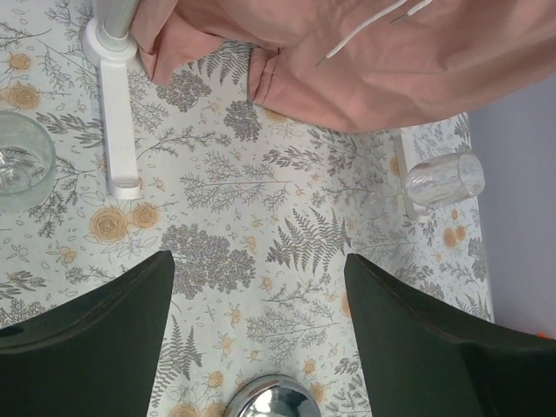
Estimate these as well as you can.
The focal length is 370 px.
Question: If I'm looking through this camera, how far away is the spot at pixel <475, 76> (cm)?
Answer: 44.5

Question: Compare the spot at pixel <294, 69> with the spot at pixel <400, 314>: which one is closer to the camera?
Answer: spot at pixel <400, 314>

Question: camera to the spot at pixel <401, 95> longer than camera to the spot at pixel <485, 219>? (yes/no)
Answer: No

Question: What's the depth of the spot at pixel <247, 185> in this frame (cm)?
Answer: 51.1

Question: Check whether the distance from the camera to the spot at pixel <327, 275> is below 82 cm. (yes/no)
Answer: Yes

